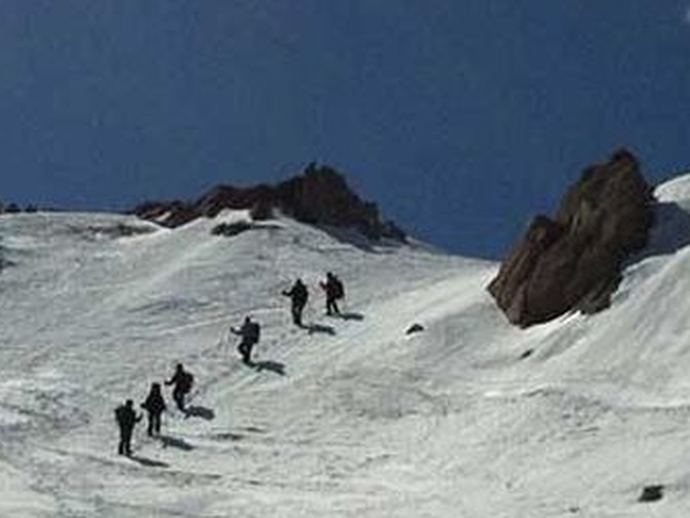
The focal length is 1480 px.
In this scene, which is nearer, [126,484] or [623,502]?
[623,502]

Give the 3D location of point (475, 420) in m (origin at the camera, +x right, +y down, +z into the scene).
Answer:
(3.23, 4.00, 36.73)

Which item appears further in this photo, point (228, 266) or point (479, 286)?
point (228, 266)

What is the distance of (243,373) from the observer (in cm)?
4785

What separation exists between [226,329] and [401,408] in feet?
54.7

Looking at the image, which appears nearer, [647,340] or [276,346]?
[647,340]

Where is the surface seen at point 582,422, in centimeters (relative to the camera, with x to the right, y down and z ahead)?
(533, 367, 3337)

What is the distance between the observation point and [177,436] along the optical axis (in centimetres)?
3982

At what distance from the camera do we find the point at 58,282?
6963 cm

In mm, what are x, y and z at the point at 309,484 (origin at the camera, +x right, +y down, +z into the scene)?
(-799, 4984, 32759)

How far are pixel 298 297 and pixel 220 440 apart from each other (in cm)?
1587

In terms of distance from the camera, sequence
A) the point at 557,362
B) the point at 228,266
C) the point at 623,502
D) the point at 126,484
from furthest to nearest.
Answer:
the point at 228,266 > the point at 557,362 > the point at 126,484 > the point at 623,502

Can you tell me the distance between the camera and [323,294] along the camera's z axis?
2392 inches

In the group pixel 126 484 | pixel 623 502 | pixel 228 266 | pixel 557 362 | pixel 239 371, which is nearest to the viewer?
pixel 623 502

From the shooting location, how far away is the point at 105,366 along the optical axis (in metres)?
51.1

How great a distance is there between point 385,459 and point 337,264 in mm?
33521

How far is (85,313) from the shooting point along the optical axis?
203 feet

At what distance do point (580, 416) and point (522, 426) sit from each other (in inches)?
58.9

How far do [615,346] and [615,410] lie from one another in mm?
4913

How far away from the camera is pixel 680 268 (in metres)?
40.4

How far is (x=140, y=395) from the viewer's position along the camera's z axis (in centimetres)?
4633

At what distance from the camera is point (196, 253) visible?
235ft

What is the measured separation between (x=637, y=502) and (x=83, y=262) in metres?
51.0
